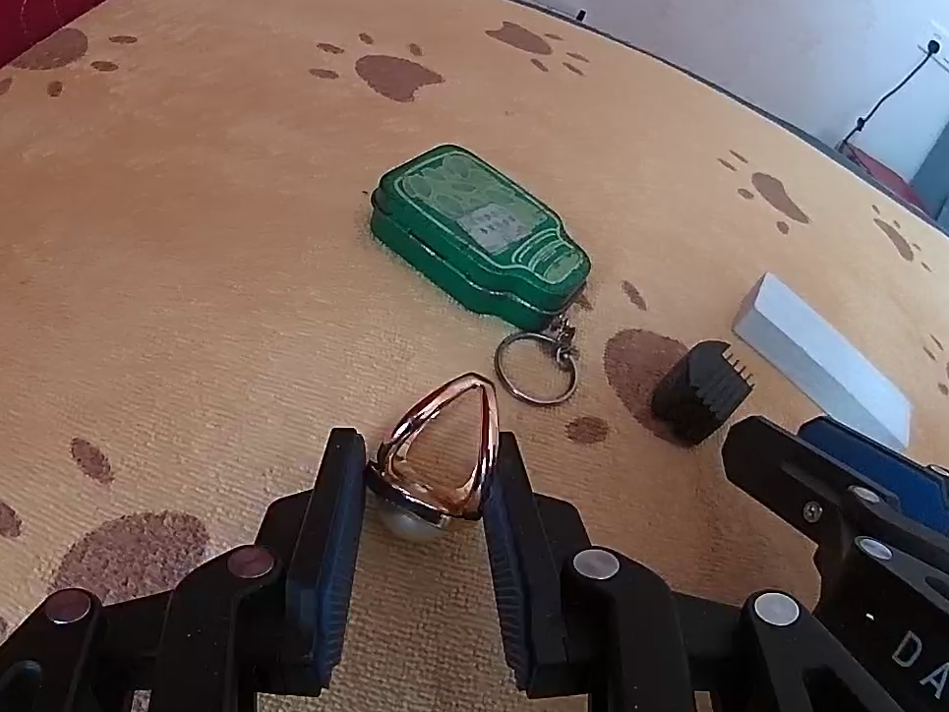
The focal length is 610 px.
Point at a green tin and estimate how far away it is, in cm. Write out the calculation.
Position in the image: (446, 211)
Edges: (390, 170), (568, 302)
Size in the image = √((568 - 390)² + (302 - 170)²) = 222 px
Real size ≈ 6.6 cm
Distance = focal length · real size / size in the image = 610 · 6.6 / 222 = 18.1 cm
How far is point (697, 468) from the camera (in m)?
0.159
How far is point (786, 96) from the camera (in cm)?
131.2
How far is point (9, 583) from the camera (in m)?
0.092
